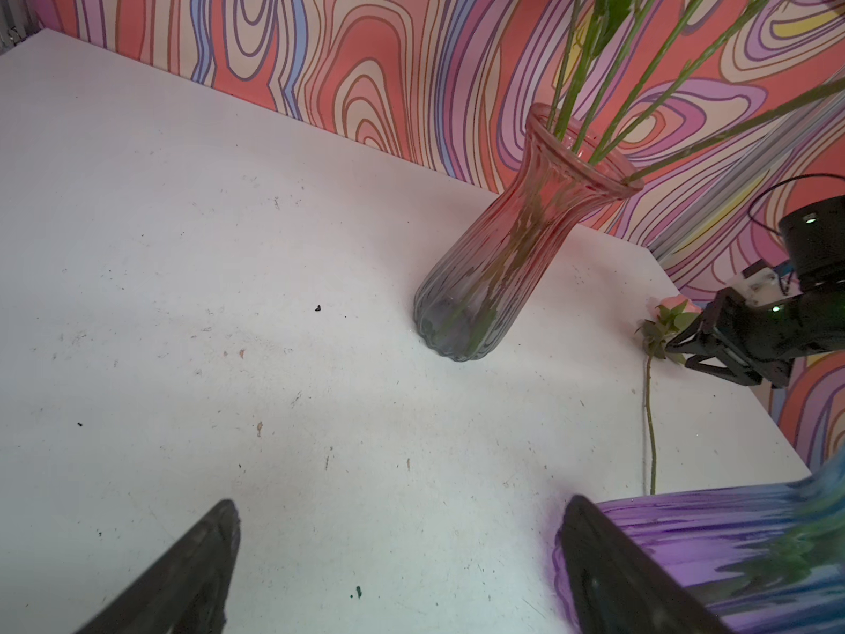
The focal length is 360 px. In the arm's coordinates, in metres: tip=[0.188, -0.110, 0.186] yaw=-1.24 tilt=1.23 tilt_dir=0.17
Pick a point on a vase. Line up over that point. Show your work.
Vase: pixel (771, 557)
Spot straight below the gripper: (272, 604)
Offset right in the image ≈ 0.225 m
Offset up in the image ≈ 0.011 m
Image right, in the arm's axes = (cos(yaw), sin(yaw)) = (cos(-1.24), sin(-1.24)) = (0.325, -0.946)
Image up, in the arm's axes = (-sin(yaw), cos(yaw)) = (0.946, 0.325)
Move = offset right × image right + offset up × image up = 0.225 × (0.325, -0.946) + 0.011 × (0.946, 0.325) = (0.084, -0.209) m
Target = tip + move = (0.188, -0.110) + (0.084, -0.209) = (0.272, -0.319) m
Length of the move = √(0.084² + (-0.209)²) = 0.225 m
Lined up already (within 0.02 m)? 0.225 ≥ 0.02, so no
